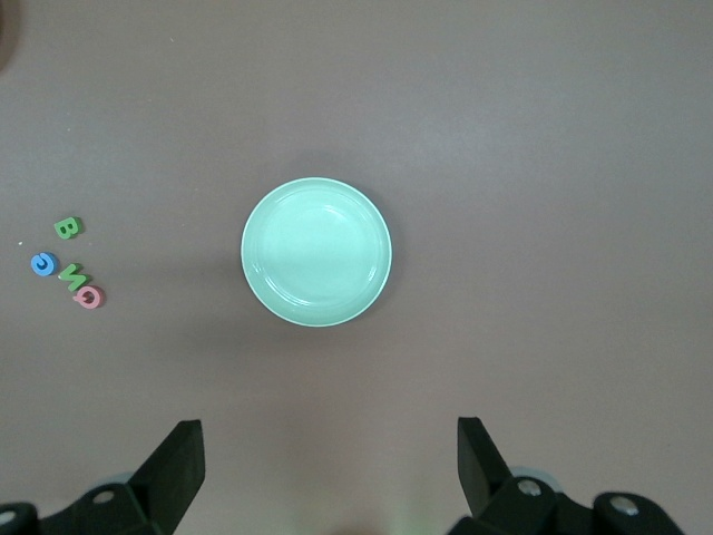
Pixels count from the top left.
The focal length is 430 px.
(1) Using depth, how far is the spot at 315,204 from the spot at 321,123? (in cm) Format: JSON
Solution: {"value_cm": 10.6}
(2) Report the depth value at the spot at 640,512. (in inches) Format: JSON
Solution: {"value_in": 3.6}
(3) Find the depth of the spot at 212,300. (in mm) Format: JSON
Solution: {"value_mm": 608}
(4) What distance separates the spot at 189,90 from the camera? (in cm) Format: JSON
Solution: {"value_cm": 56.0}
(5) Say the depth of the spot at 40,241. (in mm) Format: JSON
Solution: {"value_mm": 601}
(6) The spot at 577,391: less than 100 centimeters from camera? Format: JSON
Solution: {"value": true}
